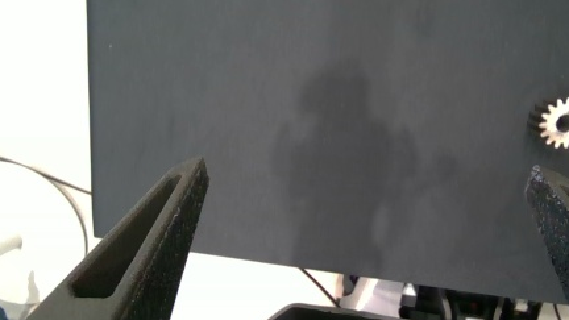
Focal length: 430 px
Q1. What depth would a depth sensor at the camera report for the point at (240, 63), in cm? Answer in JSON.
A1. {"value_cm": 38.5}

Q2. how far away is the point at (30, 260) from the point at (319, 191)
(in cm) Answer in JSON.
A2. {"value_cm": 125.1}

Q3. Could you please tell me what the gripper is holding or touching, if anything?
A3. Nothing that can be seen.

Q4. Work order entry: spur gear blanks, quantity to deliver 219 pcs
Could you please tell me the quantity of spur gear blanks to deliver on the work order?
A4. 219 pcs

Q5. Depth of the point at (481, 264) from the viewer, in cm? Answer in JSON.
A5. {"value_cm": 38.9}

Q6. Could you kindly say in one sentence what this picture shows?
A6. It shows a view past black gripper fingers onto a dark grey flat surface, with a pale gear at the right edge and a shadow across the middle.

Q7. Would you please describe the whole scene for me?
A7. A dark grey, flat rectangular surface fills most of the view, with a soft shadow falling across its middle and a pale toothed gear at the right edge. Black gripper fingers reach in from the lower left and the right. Around the dark surface there is a white background, with thin cables at the left and some dark and metallic items along the bottom.

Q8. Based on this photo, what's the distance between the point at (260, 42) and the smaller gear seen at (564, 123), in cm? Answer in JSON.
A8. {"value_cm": 26.8}

